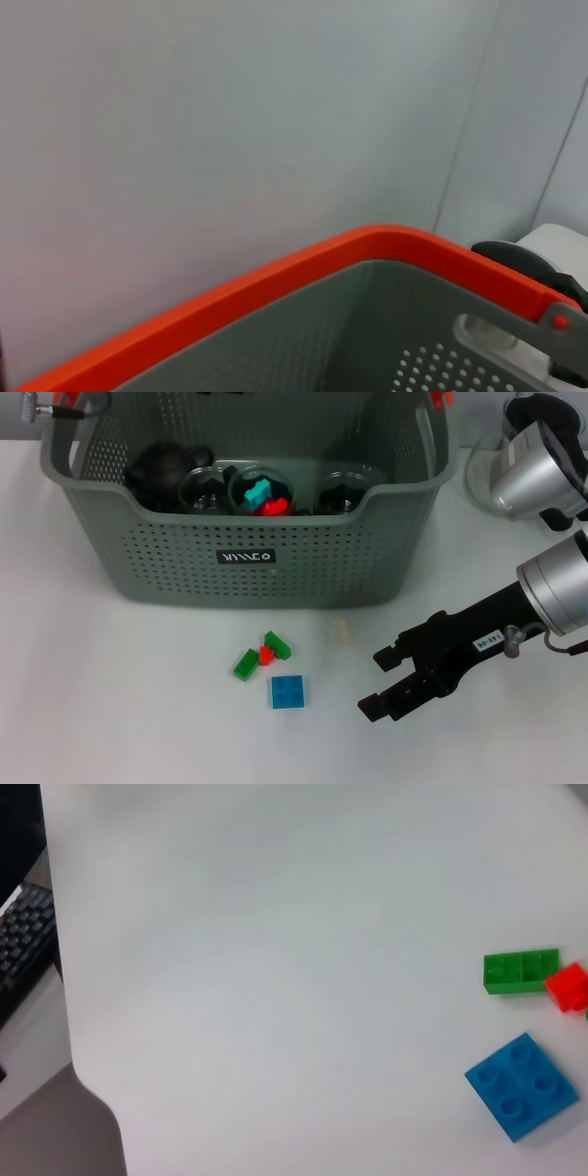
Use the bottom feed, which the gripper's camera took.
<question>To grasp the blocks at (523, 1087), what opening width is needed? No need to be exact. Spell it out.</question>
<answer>Thirty-one millimetres</answer>
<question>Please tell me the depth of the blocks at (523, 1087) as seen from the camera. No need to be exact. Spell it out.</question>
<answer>Two hundred seventy-nine millimetres</answer>
